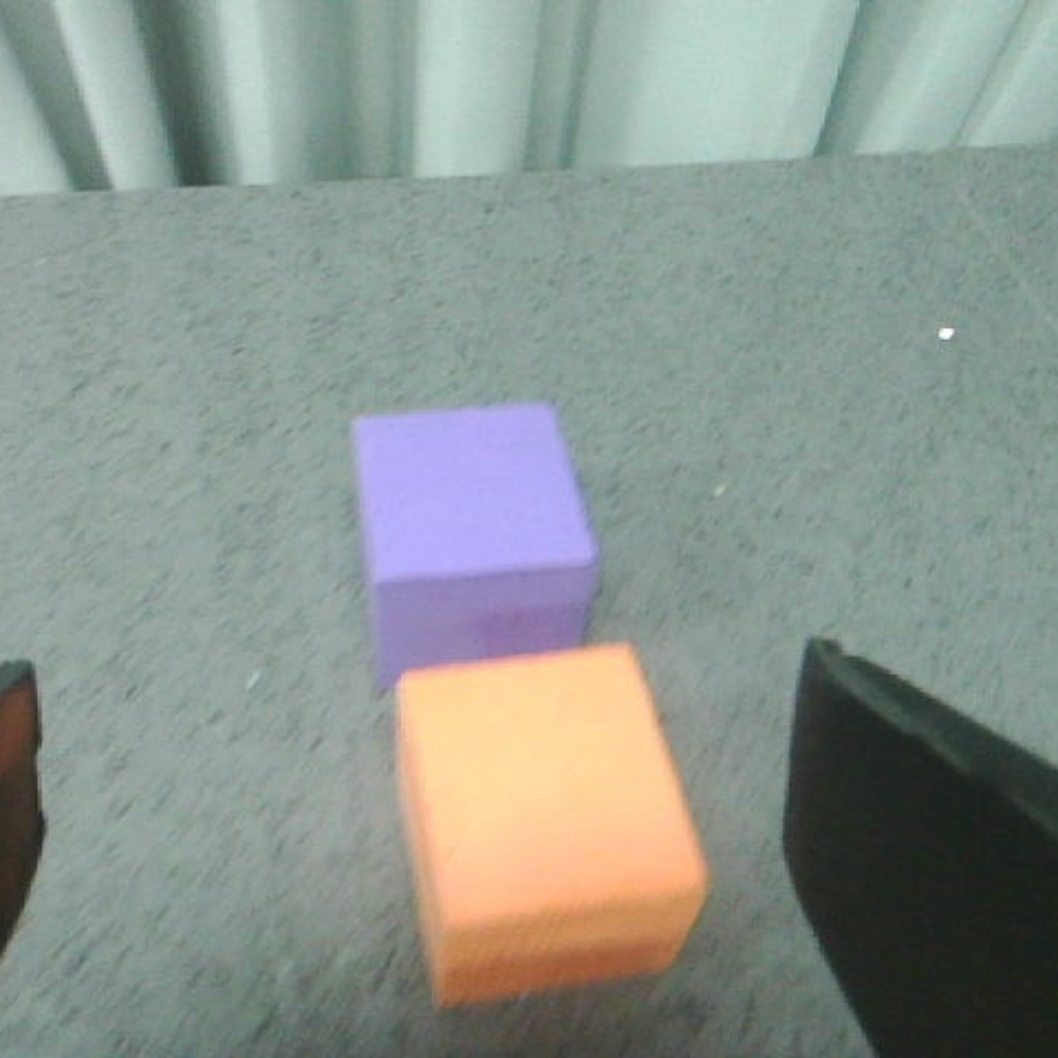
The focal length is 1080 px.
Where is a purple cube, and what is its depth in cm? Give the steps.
Pixel: (479, 541)
Opposite edges: (364, 553), (589, 528)
Size in the image = sqrt((589 - 364)**2 + (553 - 528)**2) = 226 px
Real size ~ 6.1 cm
Distance from the camera = focal length * real size / size in the image = 1080 * 6.1 / 226 = 29.2 cm
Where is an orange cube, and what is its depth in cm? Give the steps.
Pixel: (552, 836)
Opposite edges: (528, 658), (576, 983)
Size in the image = sqrt((576 - 528)**2 + (983 - 658)**2) = 329 px
Real size ~ 7.8 cm
Distance from the camera = focal length * real size / size in the image = 1080 * 7.8 / 329 = 25.6 cm
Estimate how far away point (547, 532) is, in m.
0.292
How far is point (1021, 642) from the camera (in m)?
0.341
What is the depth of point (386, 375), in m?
0.414
